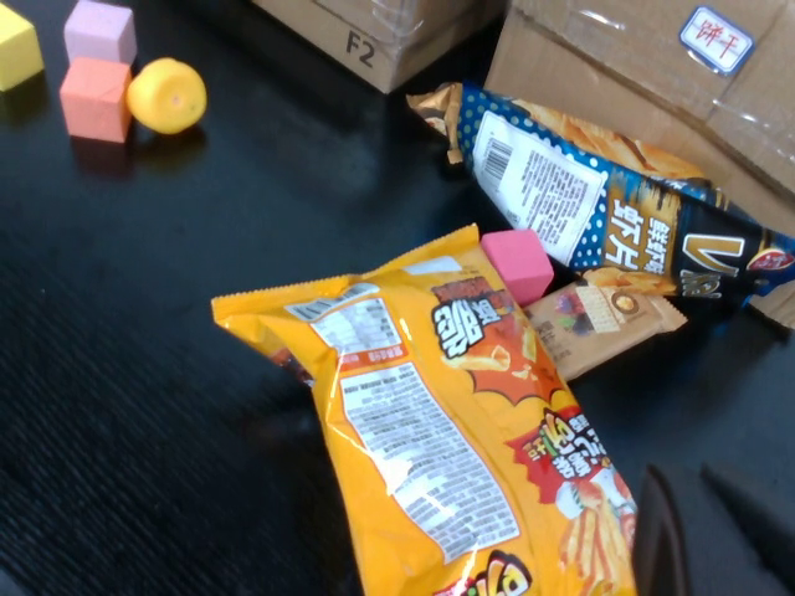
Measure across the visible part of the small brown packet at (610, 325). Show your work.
Real size ≈ 4.7 cm
Opposite edges: (592, 286), (623, 351)
Size in pixels = sqrt((623 - 592)^2 + (351 - 286)^2) = 72 px
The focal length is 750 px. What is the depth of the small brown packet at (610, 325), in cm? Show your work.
Distance = focal length * real size / size in pixels = 750 * 4.7 / 72 = 49.0 cm
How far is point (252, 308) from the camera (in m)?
0.382
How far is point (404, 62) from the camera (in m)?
0.545
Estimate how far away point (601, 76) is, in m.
0.482
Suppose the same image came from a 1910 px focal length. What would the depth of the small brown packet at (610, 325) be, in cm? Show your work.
Distance = focal length * real size / size in pixels = 1910 * 4.7 / 72 = 124.7 cm
